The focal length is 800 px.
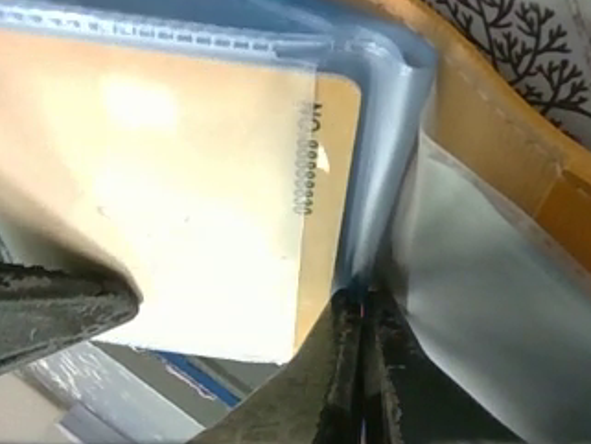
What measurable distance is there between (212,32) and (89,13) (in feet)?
0.05

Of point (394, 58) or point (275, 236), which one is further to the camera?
point (275, 236)

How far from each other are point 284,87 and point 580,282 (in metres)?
0.04

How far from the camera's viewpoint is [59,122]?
10.8 centimetres

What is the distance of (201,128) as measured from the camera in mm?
104

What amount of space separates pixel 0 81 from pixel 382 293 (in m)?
0.07

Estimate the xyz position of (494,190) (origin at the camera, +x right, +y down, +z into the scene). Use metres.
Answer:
(0.025, -0.004, 0.097)

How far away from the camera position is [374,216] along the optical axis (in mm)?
113

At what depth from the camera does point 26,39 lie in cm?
9.6

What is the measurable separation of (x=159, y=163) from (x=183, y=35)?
2.4 centimetres

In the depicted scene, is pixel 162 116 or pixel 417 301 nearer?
pixel 162 116

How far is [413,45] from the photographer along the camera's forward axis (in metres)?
0.09

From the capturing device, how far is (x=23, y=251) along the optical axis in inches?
5.46

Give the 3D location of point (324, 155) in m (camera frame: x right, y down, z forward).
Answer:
(0.004, -0.009, 0.103)

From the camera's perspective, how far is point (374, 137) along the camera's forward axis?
100 millimetres

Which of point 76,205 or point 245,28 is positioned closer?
point 245,28

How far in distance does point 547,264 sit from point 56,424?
0.54 metres

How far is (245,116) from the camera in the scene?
10.0cm

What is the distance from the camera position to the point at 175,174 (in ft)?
0.37

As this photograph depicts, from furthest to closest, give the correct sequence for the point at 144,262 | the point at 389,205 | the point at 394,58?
the point at 144,262, the point at 389,205, the point at 394,58

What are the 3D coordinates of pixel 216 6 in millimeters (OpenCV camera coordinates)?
(-9, -26, 98)

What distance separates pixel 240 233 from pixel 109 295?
3.0cm

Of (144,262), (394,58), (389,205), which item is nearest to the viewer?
(394,58)
